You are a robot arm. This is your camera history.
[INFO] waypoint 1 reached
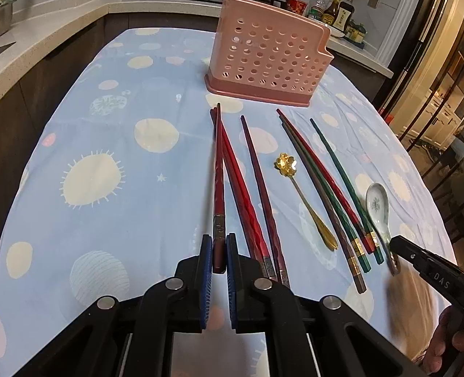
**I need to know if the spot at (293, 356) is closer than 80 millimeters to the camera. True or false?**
true

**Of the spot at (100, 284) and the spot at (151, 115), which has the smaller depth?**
the spot at (100, 284)

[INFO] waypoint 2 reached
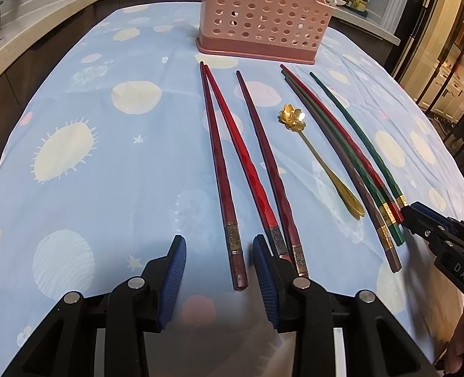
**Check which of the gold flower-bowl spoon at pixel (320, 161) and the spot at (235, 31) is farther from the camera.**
the spot at (235, 31)

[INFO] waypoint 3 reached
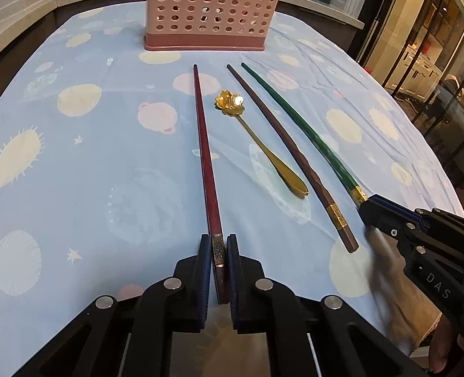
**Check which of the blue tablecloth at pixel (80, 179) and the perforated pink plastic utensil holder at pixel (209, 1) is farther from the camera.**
the perforated pink plastic utensil holder

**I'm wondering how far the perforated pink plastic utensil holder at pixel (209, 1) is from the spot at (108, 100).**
roughly 182 millimeters

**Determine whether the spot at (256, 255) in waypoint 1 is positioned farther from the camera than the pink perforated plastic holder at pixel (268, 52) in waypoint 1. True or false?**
false

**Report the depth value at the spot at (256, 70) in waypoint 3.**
roughly 253 millimeters

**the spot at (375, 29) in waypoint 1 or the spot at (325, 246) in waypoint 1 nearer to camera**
the spot at (325, 246) in waypoint 1

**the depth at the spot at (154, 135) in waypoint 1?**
roughly 229 millimeters

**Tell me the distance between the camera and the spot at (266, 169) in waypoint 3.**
roughly 169 millimeters

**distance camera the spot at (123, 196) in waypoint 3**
roughly 133 millimeters

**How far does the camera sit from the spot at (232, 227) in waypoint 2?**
roughly 135 millimeters

